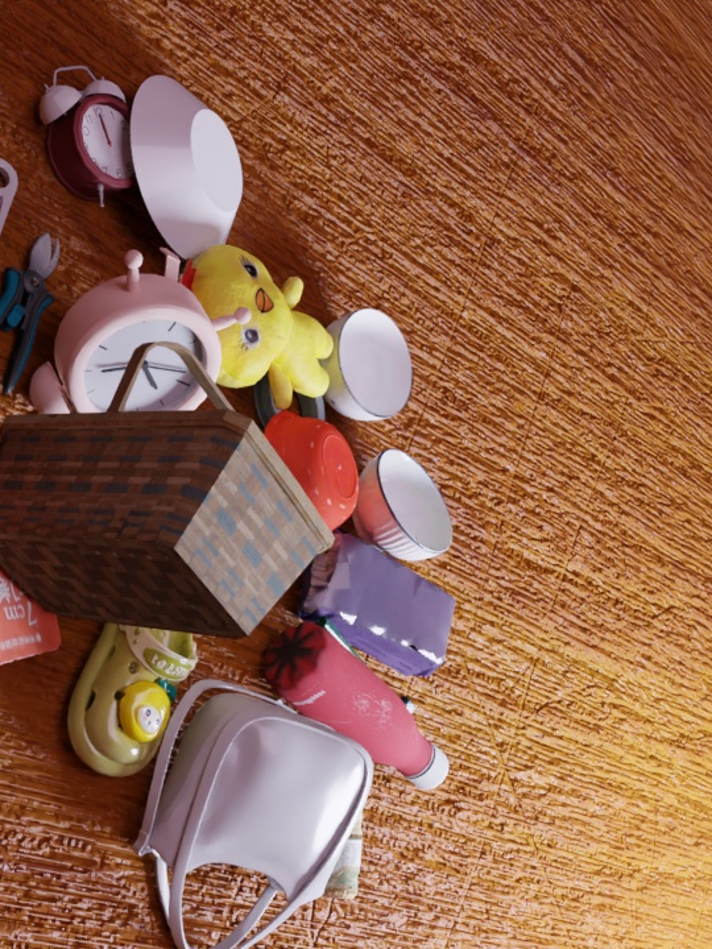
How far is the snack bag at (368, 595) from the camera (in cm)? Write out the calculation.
Opposite edges: (310, 566), (447, 648)
True size across the view ≈ 15.9 cm
Size in pixels = √((447 - 310)² + (648 - 566)²) = 160 px
Focal length ≈ 1210 px
Depth = focal length × true size / size in pixels = 1210 × 15.9 / 160 = 120.2 cm
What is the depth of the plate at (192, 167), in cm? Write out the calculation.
Opposite edges: (151, 76), (219, 245)
True size across the view ≈ 16.7 cm
Size in pixels = √((219 - 151)² + (245 - 76)²) = 182 px
Depth = focal length × true size / size in pixels = 1210 × 16.7 / 182 = 111.0 cm
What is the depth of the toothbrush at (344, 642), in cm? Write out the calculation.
Opposite edges: (323, 620), (415, 711)
True size across the view ≈ 12.8 cm
Size in pixels = √((415 - 323)² + (711 - 620)²) = 129 px
Depth = focal length × true size / size in pixels = 1210 × 12.8 / 129 = 120.1 cm
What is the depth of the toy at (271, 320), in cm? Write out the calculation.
Opposite edges: (227, 243), (284, 409)
True size across the view ≈ 16.1 cm
Size in pixels = √((284 - 227)² + (409 - 243)²) = 176 px
Depth = focal length × true size / size in pixels = 1210 × 16.1 / 176 = 110.7 cm
